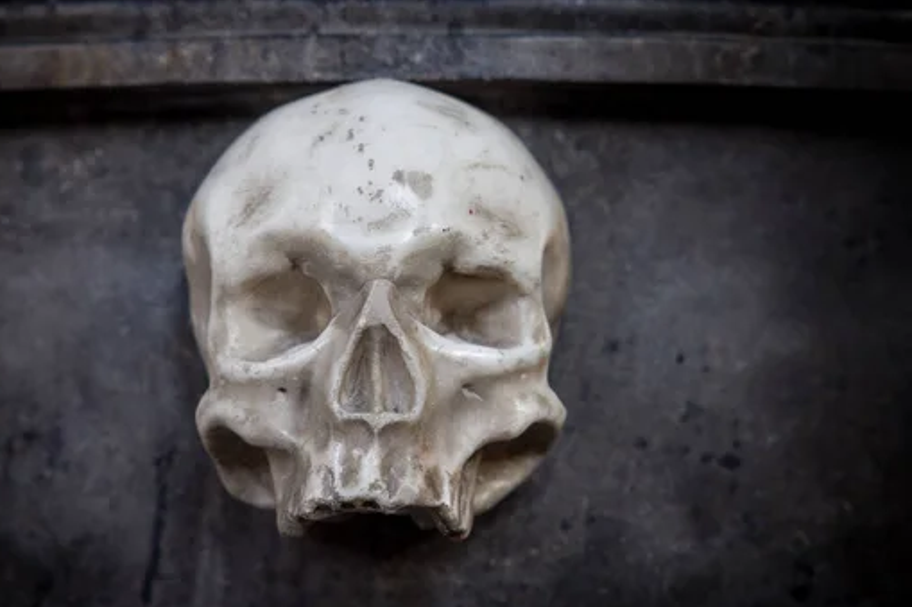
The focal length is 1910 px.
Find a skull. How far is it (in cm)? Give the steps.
Position in the image: (377, 308)
Edge pixels: (377, 509), (380, 79)
Span in the image = √((380 − 377)² + (509 − 79)²) = 430 px
Real span ≈ 17.0 cm
Distance = focal length × real span ÷ span in the image = 1910 × 17.0 ÷ 430 = 75.5 cm
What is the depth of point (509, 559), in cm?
85.4
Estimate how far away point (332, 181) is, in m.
0.75
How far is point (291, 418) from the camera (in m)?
0.75
